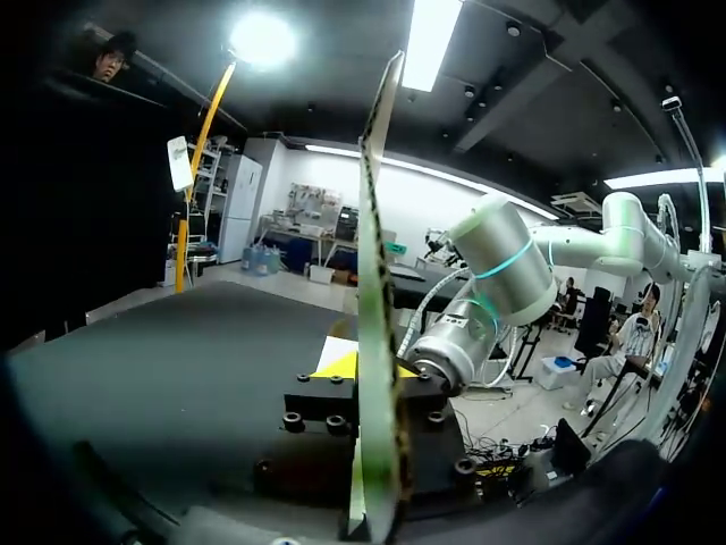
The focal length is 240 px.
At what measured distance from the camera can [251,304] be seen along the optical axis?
0.601 m

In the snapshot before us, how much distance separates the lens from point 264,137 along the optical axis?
4288mm

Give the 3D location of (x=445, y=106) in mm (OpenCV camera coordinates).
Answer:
(1288, -2579, 3071)

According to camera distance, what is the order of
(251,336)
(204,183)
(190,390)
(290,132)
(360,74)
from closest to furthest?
(190,390), (251,336), (360,74), (204,183), (290,132)

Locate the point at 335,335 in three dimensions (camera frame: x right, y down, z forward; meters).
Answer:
(-0.071, 0.163, 0.550)

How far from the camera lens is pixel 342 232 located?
14.667ft

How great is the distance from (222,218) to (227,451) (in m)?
4.027

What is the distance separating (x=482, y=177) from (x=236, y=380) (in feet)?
17.273

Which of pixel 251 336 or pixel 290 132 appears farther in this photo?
pixel 290 132

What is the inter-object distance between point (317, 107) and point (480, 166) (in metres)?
3.509

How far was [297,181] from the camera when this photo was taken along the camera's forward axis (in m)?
4.861

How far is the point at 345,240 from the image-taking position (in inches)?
176.52

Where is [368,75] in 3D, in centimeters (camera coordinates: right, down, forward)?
(4.4, -274.0, 263.7)

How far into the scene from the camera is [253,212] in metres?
4.277

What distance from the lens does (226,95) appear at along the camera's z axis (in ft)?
10.122

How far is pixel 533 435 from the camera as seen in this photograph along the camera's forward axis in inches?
40.27

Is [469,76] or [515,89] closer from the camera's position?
[515,89]

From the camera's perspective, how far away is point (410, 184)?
4.754 metres

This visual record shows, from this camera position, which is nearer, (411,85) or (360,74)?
(411,85)

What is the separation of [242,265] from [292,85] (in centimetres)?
316.9

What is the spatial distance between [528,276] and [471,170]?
498.1 cm

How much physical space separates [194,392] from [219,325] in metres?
0.225

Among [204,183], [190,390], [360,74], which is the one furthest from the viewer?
[204,183]
